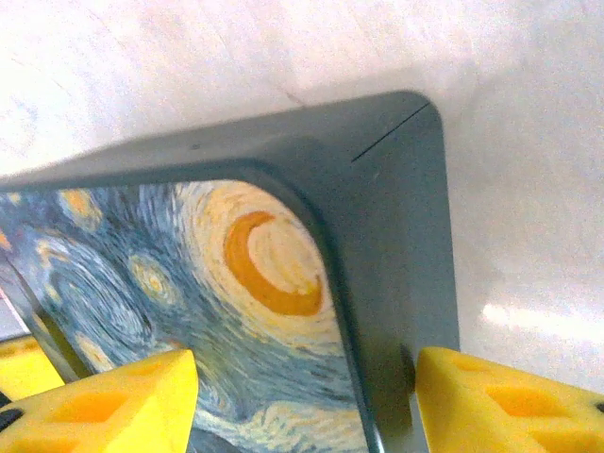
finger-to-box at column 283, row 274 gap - 4 centimetres.
